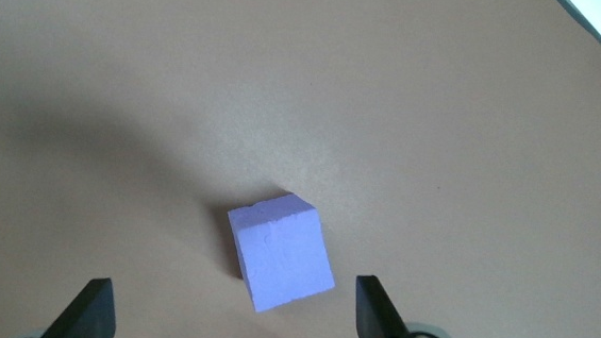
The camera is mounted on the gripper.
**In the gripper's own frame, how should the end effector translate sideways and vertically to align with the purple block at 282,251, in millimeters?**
25 mm right, 36 mm down

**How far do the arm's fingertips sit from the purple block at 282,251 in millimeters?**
about 125 mm

